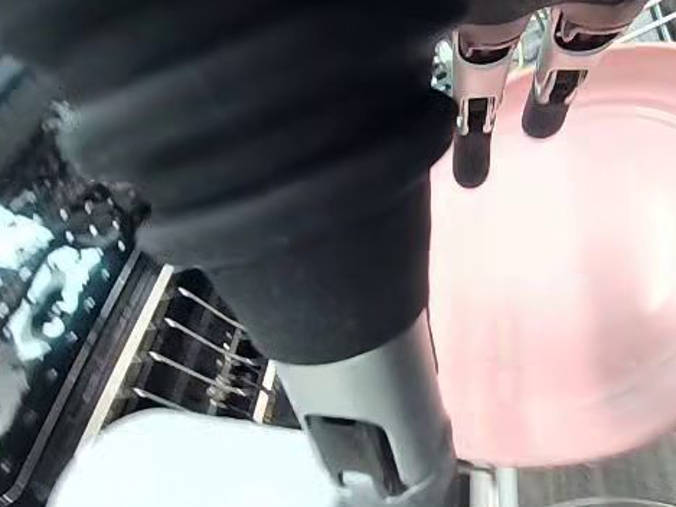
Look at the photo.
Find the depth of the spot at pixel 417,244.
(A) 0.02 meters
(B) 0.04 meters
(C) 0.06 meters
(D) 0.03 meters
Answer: C
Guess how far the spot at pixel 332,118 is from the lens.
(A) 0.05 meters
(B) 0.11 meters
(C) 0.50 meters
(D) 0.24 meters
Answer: A
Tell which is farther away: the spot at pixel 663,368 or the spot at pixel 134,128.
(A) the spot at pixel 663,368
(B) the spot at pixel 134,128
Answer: A
